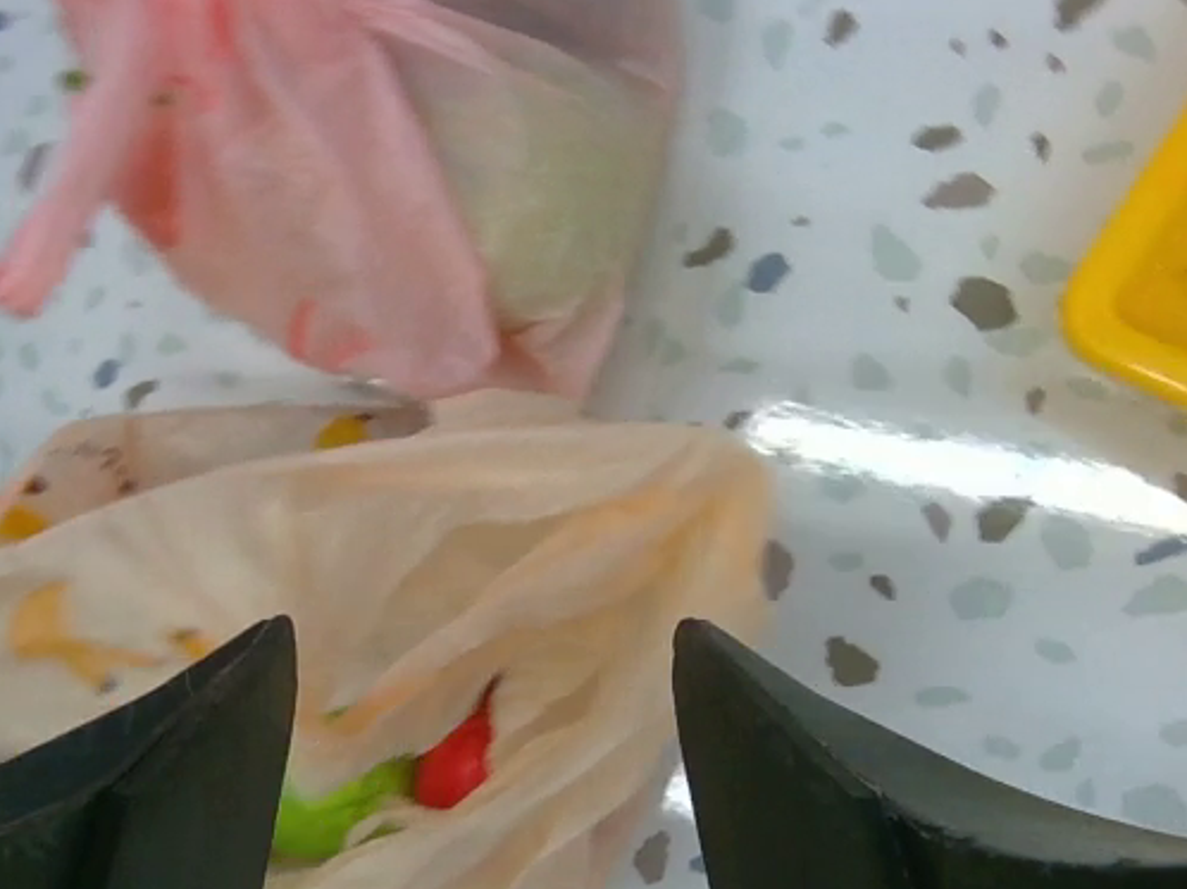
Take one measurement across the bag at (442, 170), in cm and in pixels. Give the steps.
Actual span ≈ 18.3 cm
Opposite edges: (56, 170), (659, 170)
Apparent span = 659 − 56 = 603 px
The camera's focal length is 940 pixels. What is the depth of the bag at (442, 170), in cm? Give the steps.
Depth = focal length × actual span ÷ apparent span = 940 × 18.3 ÷ 603 = 28.5 cm
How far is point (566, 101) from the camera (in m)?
0.273
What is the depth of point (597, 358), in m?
0.304
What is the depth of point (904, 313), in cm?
31.4
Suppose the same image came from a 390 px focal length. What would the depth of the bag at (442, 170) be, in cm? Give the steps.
Depth = focal length × actual span ÷ apparent span = 390 × 18.3 ÷ 603 = 11.8 cm
